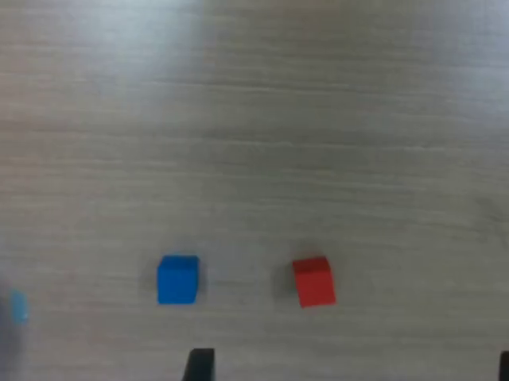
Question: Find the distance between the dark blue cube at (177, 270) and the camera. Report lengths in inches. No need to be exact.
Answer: 13 in.

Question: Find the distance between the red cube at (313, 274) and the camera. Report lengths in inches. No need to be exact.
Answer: 13 in.

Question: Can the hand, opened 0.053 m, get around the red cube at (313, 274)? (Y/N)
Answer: Y.

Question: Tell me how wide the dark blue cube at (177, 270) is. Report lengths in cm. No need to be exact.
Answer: 3 cm.

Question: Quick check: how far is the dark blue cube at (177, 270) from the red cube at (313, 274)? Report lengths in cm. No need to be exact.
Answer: 9 cm.

